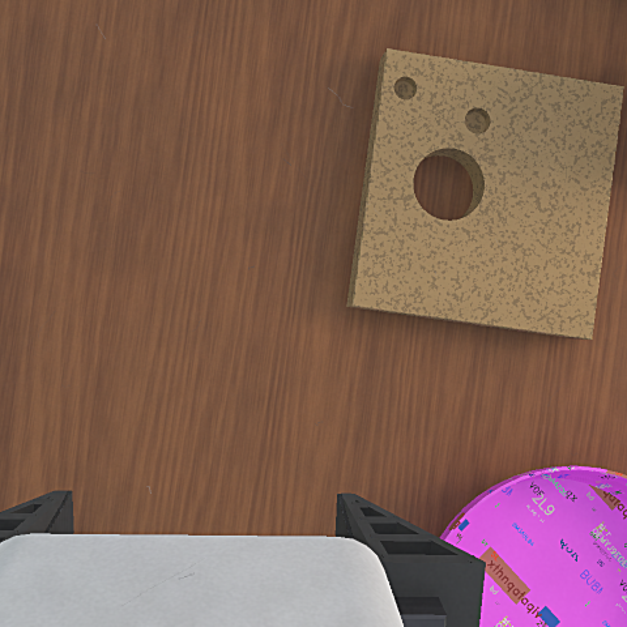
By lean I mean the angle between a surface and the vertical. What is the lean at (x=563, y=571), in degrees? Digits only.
90
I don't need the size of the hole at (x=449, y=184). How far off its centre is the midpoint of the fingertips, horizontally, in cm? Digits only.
16.1
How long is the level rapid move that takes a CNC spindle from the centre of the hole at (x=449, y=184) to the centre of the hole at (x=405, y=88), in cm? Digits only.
5.0
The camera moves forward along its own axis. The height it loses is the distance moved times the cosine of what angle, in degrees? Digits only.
8
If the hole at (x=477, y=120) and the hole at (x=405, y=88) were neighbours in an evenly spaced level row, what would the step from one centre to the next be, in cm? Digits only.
3.8
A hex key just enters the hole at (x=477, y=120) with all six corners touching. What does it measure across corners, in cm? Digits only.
1.3
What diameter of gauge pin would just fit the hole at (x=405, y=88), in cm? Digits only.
1.1
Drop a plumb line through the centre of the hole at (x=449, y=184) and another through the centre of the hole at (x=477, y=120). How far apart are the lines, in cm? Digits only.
3.4
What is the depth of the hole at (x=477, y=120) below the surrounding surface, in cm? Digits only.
0.6
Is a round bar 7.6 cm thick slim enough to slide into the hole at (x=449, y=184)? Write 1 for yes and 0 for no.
0
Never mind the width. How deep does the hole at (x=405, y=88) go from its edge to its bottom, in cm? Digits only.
0.5
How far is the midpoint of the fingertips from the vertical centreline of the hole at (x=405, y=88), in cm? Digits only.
18.5
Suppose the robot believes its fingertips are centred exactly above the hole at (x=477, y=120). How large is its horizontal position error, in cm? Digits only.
19.3
